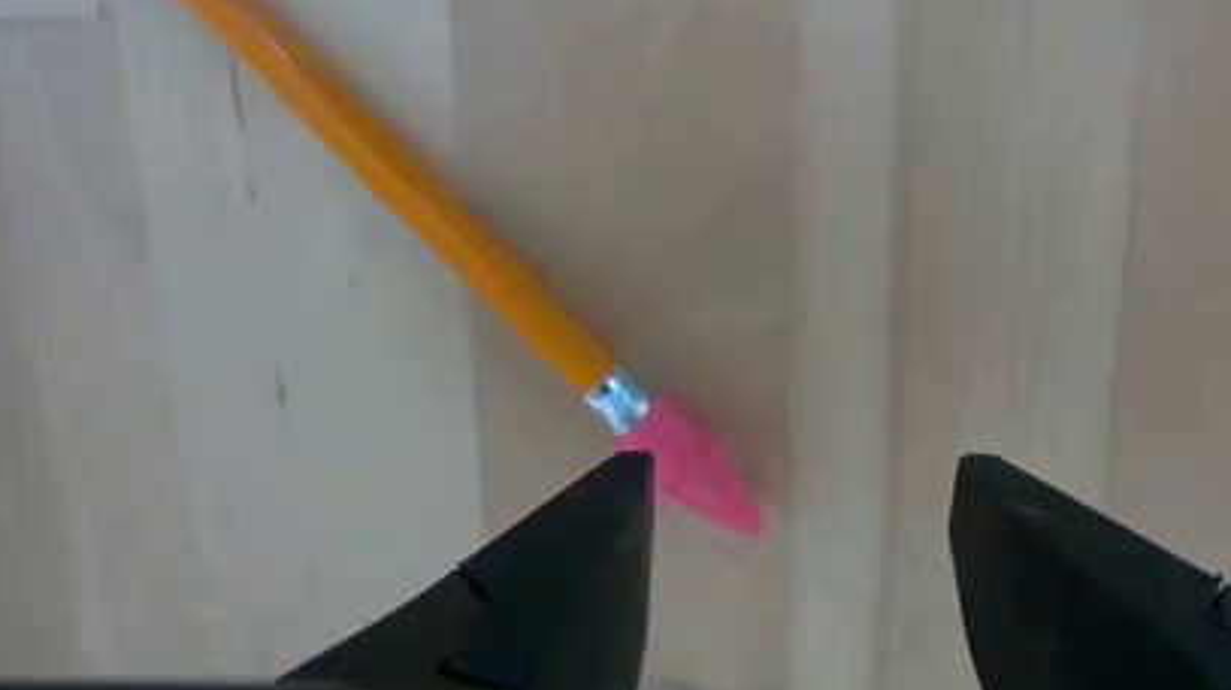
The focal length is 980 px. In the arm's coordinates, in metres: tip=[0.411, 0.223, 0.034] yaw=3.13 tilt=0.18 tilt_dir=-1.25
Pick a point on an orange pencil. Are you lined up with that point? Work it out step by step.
Orange pencil: at (319, 98)
Where the gripper would land: (803, 419)
Offset right in the image ≈ -0.067 m
Offset up in the image ≈ 0.046 m
Image right, in the arm's axes = (cos(yaw), sin(yaw)) = (cos(3.13), sin(3.13)) = (-1.000, 0.012)
Image up, in the arm's axes = (-sin(yaw), cos(yaw)) = (-0.012, -1.000)
Move = offset right × image right + offset up × image up = -0.067 × (-1.000, 0.012) + 0.046 × (-0.012, -1.000) = (0.066, -0.047) m
Target = tip + move = (0.411, 0.223) + (0.066, -0.047) = (0.477, 0.176) m
Length of the move = √(0.066² + (-0.047)²) = 0.081 m
Lined up (within 0.02 m)? 0.081 ≥ 0.02, so no
